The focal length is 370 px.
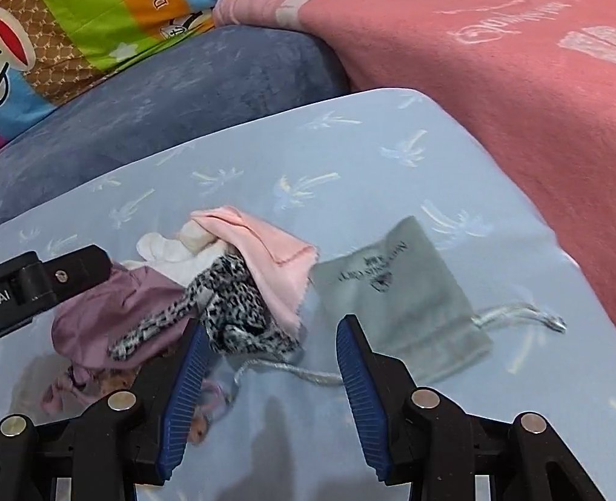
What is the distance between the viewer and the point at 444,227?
234 mm

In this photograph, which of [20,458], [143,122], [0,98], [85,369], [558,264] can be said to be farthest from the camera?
[0,98]

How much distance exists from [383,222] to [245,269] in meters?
0.10

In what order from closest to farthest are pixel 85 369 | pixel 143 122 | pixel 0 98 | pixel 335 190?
pixel 85 369 → pixel 335 190 → pixel 143 122 → pixel 0 98

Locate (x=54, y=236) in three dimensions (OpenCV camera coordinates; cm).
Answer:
(-26.9, -1.4, 33.4)

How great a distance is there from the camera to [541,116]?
28.7 cm

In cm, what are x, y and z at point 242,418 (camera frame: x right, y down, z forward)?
(-3.2, 8.7, 17.9)

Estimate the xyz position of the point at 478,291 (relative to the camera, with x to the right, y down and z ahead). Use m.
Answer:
(0.097, 0.023, 0.198)

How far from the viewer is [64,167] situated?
463 mm

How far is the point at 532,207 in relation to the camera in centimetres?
23.0

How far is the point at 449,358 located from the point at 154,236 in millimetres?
232

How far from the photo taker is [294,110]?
378 mm

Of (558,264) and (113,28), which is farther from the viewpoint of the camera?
(113,28)

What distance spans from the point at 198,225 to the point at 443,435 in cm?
20.5

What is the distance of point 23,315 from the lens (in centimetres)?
9.7

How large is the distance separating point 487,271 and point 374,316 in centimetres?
7.5

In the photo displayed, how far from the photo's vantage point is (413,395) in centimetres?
8.3

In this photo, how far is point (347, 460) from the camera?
15.5 cm

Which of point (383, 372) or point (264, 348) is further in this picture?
point (264, 348)

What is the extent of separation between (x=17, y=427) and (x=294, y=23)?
2.250ft

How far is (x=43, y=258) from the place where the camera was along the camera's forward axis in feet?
1.02

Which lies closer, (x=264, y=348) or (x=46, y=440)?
(x=46, y=440)

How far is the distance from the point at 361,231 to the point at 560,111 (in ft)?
0.74
